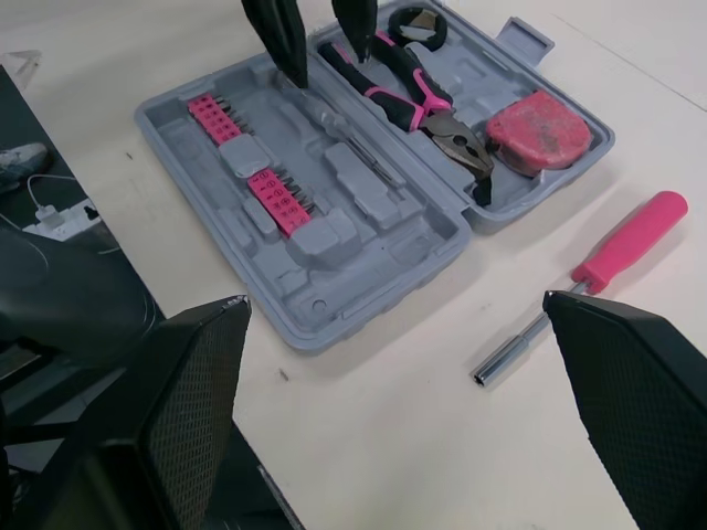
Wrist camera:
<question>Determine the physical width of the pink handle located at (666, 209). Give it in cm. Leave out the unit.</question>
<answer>1.9</answer>
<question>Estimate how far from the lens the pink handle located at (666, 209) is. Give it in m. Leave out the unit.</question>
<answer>0.255</answer>
